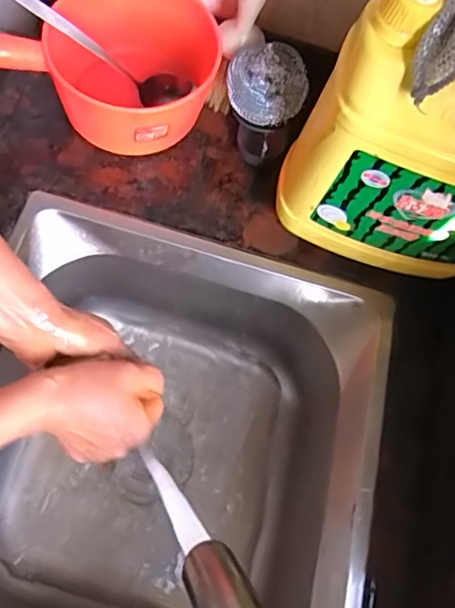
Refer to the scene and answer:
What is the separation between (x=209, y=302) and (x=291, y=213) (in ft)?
0.671

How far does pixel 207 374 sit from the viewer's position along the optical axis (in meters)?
0.734

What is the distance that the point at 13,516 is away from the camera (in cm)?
64.5

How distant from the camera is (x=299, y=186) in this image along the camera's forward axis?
19.80 inches

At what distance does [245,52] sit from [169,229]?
0.193 metres

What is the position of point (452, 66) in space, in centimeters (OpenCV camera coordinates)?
(14.0, -14.7, 33.9)

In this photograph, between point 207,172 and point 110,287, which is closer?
point 207,172

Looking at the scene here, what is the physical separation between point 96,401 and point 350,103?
30.8 cm

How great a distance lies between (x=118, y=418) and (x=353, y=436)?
278 mm

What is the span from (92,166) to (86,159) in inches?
0.41

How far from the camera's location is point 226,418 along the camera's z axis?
72.4 centimetres

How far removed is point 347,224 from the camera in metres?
0.510

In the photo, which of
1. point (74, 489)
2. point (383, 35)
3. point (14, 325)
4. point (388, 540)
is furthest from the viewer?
point (74, 489)

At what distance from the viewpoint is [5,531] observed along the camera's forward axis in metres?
0.637

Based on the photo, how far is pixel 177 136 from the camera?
1.914ft

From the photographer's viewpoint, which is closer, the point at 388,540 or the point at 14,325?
the point at 14,325

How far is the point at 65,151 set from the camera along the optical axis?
22.79 inches

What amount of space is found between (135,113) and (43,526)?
461 millimetres

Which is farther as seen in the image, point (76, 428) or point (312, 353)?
point (312, 353)

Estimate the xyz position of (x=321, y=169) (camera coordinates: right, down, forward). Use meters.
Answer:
(0.078, -0.113, 0.461)

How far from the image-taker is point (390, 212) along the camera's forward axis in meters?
0.472

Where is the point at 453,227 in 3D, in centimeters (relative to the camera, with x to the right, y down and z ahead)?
(18.5, -6.5, 47.0)

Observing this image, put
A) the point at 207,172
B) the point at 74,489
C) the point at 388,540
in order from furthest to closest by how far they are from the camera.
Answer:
the point at 74,489 → the point at 207,172 → the point at 388,540
